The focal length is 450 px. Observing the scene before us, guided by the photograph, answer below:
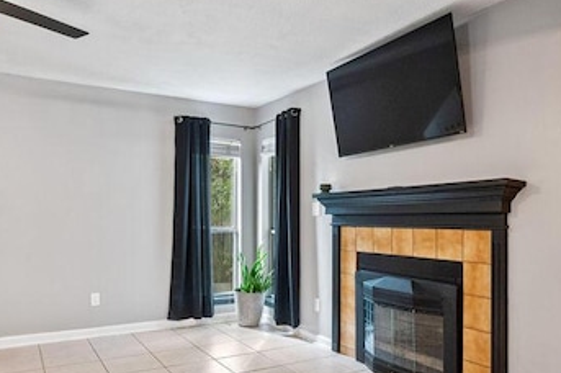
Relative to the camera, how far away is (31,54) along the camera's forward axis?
3.63 meters

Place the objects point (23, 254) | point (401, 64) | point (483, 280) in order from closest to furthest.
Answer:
point (483, 280) < point (401, 64) < point (23, 254)

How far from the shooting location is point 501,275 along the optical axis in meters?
2.61

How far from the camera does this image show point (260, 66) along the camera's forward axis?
3900mm

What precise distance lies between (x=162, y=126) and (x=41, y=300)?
2.10 metres

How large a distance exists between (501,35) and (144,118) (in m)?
3.37

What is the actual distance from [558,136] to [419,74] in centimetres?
96

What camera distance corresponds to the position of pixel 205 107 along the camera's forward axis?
16.8 ft

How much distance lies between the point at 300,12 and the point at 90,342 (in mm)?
3421

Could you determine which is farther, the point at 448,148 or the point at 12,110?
the point at 12,110

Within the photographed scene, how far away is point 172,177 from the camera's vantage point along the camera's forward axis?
15.9 feet

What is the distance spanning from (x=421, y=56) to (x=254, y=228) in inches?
118

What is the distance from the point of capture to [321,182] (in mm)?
4276

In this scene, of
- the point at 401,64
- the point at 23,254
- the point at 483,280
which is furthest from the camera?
the point at 23,254

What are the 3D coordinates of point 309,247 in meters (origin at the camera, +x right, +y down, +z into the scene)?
(0.29, 0.62, 4.39)

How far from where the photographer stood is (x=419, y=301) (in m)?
3.06

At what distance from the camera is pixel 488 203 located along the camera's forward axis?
2.67 m

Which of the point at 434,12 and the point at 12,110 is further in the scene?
the point at 12,110

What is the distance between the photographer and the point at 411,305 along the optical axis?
3.12 metres

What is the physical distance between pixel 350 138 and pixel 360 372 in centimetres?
185

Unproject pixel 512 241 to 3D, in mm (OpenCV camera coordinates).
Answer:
(1332, 325, 2600)

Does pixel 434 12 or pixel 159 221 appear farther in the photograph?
pixel 159 221

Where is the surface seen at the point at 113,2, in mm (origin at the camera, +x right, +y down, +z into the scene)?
(-1002, -1088, 2764)
